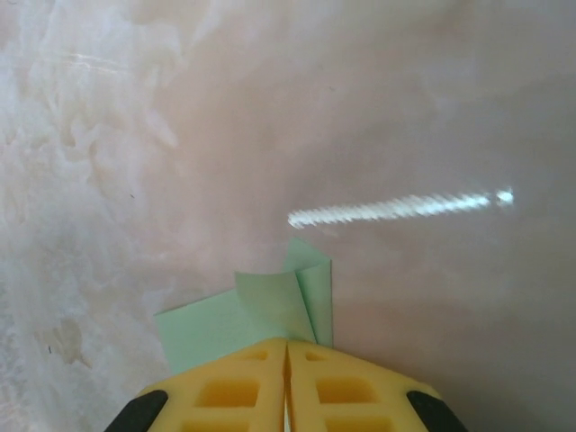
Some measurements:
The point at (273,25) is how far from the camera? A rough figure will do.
0.08 meters
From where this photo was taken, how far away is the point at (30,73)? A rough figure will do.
0.17 meters
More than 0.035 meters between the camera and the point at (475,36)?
yes
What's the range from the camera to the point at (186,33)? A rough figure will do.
0.10 meters
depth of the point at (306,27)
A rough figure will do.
0.08 meters
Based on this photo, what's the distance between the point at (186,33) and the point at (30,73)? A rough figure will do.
0.12 meters
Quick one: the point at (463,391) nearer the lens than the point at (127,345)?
yes
